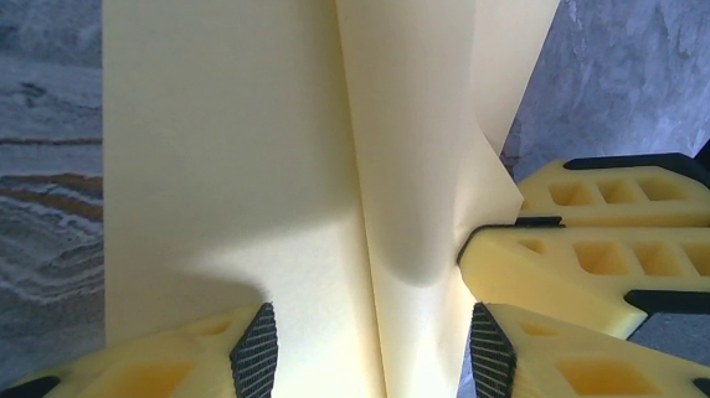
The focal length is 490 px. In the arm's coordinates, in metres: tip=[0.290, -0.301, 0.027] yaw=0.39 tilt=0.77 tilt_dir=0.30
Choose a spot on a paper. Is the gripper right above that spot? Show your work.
Paper: at (236, 96)
Where the gripper would land: (321, 287)
Offset right in the image ≈ -0.013 m
Offset up in the image ≈ 0.049 m
Image right, in the arm's axes = (cos(yaw), sin(yaw)) = (cos(0.39), sin(0.39)) = (0.925, 0.380)
Image up, in the arm's axes = (-sin(yaw), cos(yaw)) = (-0.380, 0.925)
Move = offset right × image right + offset up × image up = -0.013 × (0.925, 0.380) + 0.049 × (-0.380, 0.925) = (-0.031, 0.040) m
Goal = tip + move = (0.290, -0.301) + (-0.031, 0.040) = (0.259, -0.261) m
Distance to move = √((-0.031)² + 0.040²) = 0.051 m
Lined up (within 0.02 m)? 0.051 ≥ 0.02, so no
